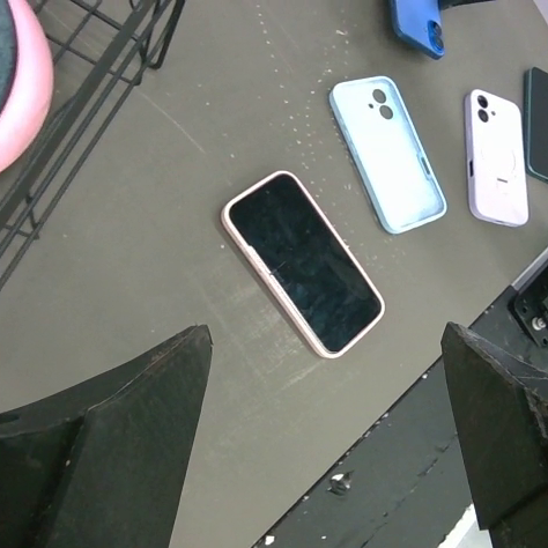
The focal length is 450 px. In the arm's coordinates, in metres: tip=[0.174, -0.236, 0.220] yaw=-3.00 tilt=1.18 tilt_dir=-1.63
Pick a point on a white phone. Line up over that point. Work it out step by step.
White phone: at (494, 132)
Going straight down, the gripper lands at: (206, 370)
Gap right in the image ≈ 0.292 m
Gap up in the image ≈ 0.265 m
Image right, in the arm's axes = (cos(yaw), sin(yaw)) = (cos(-3.00), sin(-3.00)) = (-0.990, -0.141)
Image up, in the arm's axes = (-sin(yaw), cos(yaw)) = (0.141, -0.990)
Move = gap right × image right + gap up × image up = 0.292 × (-0.990, -0.141) + 0.265 × (0.141, -0.990) = (-0.252, -0.304) m
Target = tip + move = (0.174, -0.236) + (-0.252, -0.304) = (-0.078, -0.540) m
Length of the move = √((-0.252)² + (-0.304)²) = 0.395 m
Lined up before the move (within 0.02 m)? 0.395 ≥ 0.02, so no
